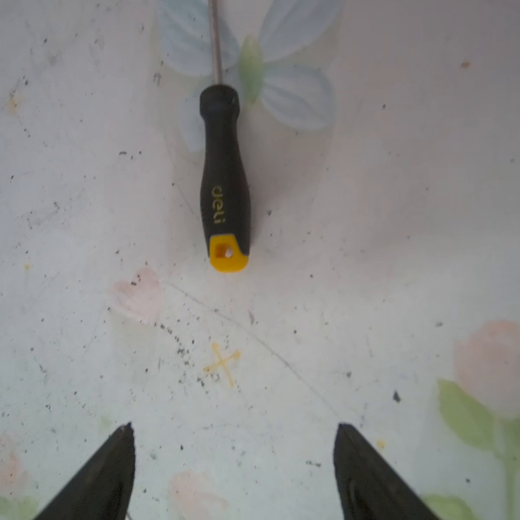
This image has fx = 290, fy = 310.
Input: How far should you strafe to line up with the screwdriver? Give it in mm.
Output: Left by 4 mm
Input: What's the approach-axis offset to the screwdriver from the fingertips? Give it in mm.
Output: 82 mm
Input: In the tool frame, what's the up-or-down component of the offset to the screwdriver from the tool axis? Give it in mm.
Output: Up by 58 mm
